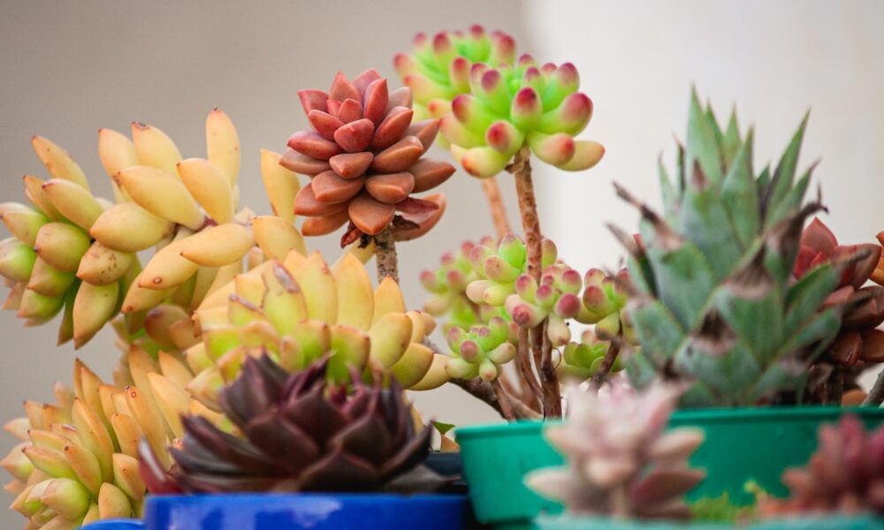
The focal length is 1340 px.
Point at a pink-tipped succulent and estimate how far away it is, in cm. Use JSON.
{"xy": [621, 456], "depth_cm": 30.1}
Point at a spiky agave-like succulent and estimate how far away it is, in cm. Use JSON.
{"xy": [727, 275], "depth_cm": 36.2}
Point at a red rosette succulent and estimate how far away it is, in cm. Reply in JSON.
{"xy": [366, 161], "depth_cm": 46.0}
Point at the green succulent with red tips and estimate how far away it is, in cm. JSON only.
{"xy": [520, 117], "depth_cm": 44.6}
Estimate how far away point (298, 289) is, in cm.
40.5
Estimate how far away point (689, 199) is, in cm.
36.6
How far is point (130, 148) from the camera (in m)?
0.524
